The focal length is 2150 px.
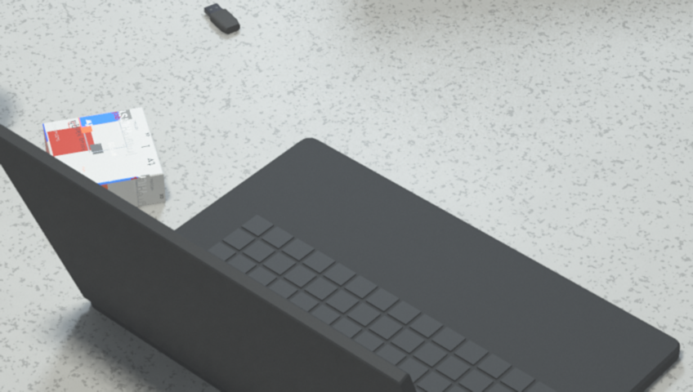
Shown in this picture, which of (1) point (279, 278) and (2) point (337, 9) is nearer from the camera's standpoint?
(1) point (279, 278)

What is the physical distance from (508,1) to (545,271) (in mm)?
332

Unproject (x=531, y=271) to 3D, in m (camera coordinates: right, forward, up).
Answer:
(0.126, 1.459, -0.051)

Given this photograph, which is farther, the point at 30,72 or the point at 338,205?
the point at 30,72

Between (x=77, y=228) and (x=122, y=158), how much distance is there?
218 millimetres

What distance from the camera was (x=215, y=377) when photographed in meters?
1.374

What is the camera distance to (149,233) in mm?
1212

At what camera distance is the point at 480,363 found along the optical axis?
1.391m

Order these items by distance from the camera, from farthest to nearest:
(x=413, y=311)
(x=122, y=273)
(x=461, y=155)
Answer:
(x=461, y=155), (x=413, y=311), (x=122, y=273)

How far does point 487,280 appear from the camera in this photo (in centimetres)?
145.2

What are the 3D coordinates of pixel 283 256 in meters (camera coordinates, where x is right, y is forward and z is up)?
(-0.043, 1.469, -0.042)

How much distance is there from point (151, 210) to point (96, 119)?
0.086 meters

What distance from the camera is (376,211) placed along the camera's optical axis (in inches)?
59.29

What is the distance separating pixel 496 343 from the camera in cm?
140.7

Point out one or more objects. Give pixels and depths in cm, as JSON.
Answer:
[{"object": "laptop", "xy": [339, 273], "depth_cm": 145.7}, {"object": "box", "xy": [111, 153], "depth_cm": 153.2}]

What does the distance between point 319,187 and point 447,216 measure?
0.311ft

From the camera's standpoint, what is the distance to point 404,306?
143.2 centimetres

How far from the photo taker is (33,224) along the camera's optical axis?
4.970 ft
